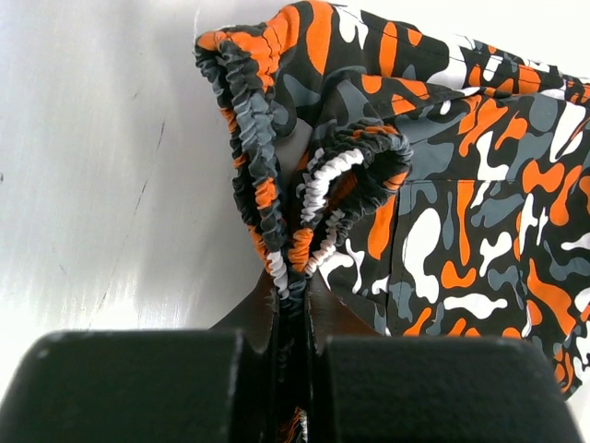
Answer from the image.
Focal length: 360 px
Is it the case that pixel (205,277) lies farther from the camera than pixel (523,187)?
no
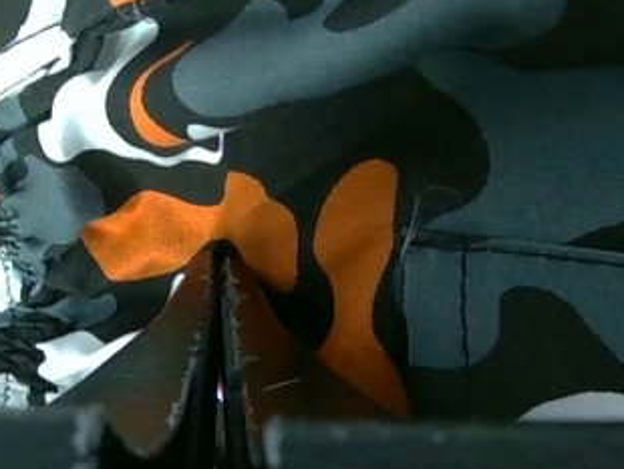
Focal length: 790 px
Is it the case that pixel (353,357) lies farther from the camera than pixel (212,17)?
yes
